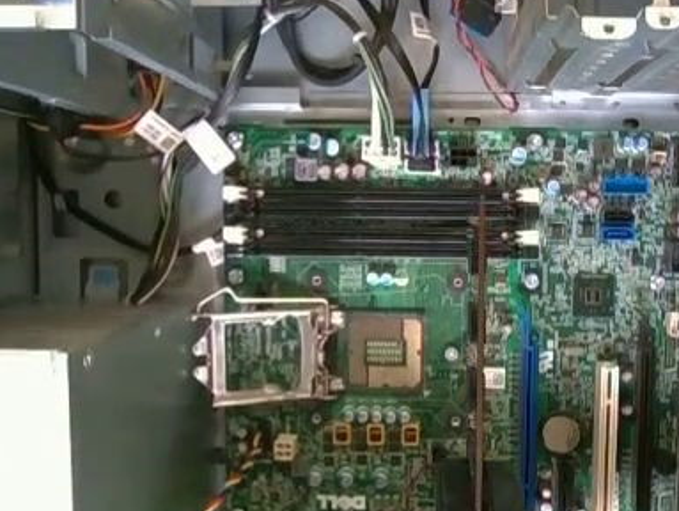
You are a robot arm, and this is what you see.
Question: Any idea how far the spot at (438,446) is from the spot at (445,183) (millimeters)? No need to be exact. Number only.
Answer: 140

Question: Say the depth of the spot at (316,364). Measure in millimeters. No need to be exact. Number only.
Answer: 372

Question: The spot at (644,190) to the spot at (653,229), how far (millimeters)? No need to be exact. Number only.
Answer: 22

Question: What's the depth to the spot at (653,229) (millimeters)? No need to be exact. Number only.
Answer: 348

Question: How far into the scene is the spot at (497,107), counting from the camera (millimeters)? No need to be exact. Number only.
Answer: 366

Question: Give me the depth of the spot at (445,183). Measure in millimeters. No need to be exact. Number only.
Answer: 362

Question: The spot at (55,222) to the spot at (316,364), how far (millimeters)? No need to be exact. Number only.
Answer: 164

